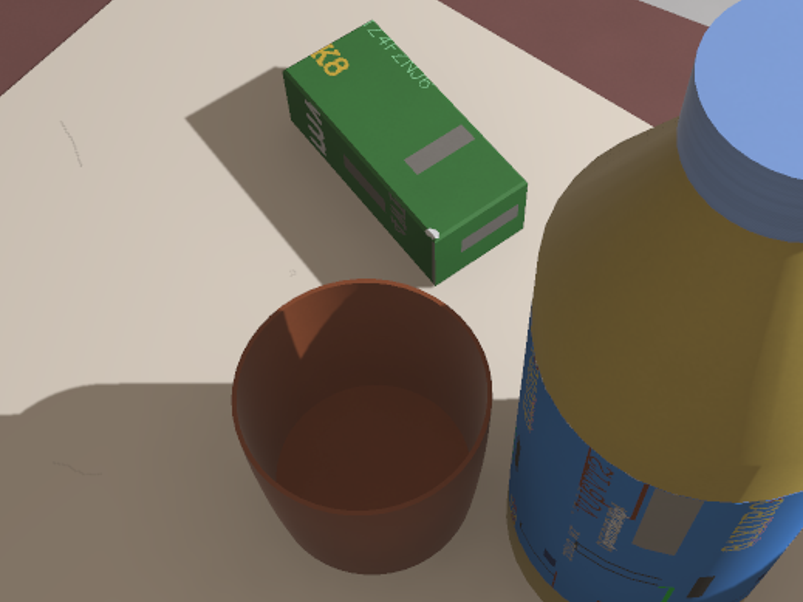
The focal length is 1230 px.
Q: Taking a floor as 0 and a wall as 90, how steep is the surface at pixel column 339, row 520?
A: 89 degrees
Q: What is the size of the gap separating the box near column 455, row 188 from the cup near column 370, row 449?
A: 2.8 centimetres
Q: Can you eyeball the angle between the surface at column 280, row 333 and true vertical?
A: 1 degree
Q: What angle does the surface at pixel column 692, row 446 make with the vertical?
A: 29 degrees
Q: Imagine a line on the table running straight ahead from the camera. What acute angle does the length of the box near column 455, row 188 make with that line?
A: 33 degrees
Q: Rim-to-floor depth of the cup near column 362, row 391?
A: 4.6 centimetres
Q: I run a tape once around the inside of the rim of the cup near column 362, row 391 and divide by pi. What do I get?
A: 5.1 centimetres
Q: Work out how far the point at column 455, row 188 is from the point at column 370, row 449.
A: 6.8 centimetres
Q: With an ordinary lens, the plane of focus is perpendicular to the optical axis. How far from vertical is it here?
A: 61 degrees
